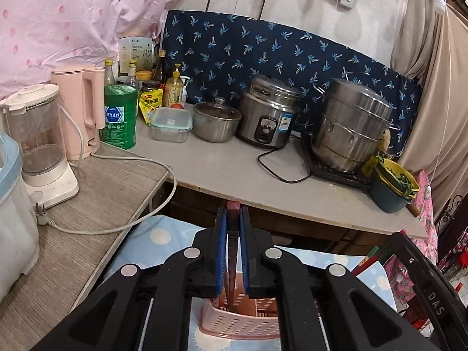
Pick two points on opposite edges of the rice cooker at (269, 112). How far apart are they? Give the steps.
Actual size ≈ 21.9 cm
Edge pixels: (240, 105), (294, 118)
Size in the image = √((294 - 240)² + (118 - 105)²) = 56 px
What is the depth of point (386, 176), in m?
0.607
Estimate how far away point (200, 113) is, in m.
0.713
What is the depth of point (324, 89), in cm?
90.8
